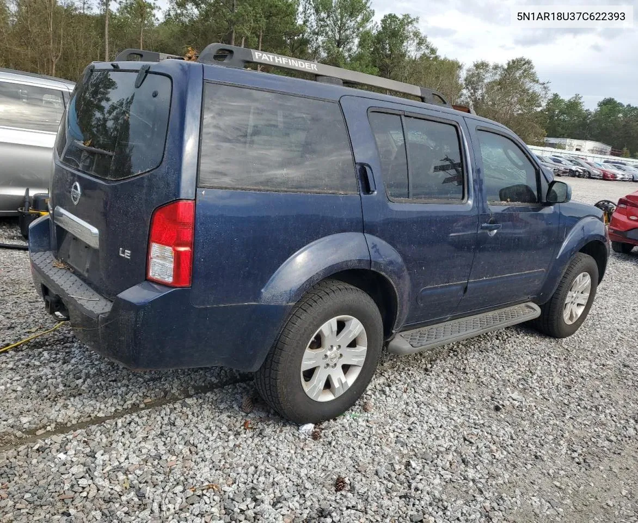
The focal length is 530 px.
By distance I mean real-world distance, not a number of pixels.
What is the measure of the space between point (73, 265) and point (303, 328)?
4.44 feet

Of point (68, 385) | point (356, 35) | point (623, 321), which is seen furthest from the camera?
point (356, 35)

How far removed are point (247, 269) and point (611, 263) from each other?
8.41 m

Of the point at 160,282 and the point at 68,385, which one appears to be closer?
the point at 160,282

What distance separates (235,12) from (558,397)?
39865 mm

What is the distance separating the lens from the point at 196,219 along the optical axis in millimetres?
2334

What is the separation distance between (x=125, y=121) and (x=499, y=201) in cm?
258

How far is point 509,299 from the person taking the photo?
421cm

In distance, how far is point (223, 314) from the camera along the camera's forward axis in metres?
2.50

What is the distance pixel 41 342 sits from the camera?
3.60 meters

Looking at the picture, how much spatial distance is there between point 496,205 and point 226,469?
2.52 m

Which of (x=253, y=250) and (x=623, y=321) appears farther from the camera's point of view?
(x=623, y=321)

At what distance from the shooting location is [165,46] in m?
40.2

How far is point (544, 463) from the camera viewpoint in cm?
292

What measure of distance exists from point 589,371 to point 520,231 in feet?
4.44

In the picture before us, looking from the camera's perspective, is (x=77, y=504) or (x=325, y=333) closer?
(x=77, y=504)

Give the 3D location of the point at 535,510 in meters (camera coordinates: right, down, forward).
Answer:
(1.05, 1.20, 2.54)

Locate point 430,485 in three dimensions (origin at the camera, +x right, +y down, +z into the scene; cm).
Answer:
(55, 111, 262)

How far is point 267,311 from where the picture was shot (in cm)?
259

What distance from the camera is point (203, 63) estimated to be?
2543mm

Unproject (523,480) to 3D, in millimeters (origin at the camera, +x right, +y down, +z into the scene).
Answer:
(1071, 1142, 2754)

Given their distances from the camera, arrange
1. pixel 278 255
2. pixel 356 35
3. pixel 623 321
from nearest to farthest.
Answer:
pixel 278 255 < pixel 623 321 < pixel 356 35

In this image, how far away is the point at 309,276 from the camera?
2674 mm
